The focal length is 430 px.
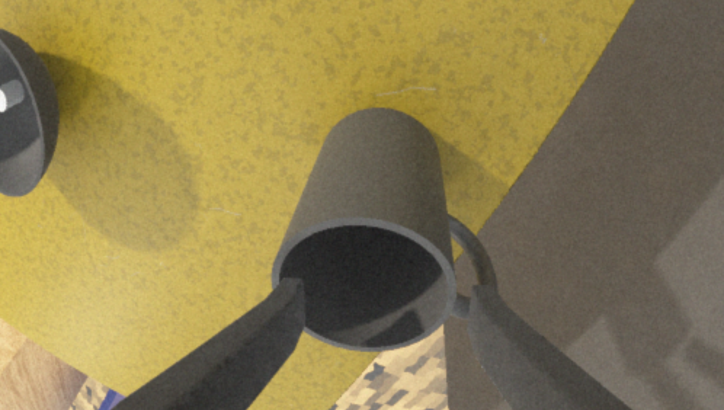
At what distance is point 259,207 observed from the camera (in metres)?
0.27

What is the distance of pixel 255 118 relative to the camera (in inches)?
9.31

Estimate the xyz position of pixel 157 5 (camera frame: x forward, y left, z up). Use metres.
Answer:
(0.205, 0.116, 0.108)

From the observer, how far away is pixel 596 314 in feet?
1.49

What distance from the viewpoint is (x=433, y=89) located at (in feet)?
0.71

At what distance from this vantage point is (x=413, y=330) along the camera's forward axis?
0.17 metres

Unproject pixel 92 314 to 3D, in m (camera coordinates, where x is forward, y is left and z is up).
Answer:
(0.363, 0.265, -0.113)

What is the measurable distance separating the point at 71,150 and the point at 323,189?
221mm

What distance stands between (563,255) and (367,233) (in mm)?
435

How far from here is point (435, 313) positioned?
0.17m

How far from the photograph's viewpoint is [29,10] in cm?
20.9

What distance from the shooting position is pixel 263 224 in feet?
0.91

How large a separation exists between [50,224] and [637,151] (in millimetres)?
659

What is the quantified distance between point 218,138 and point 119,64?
79mm
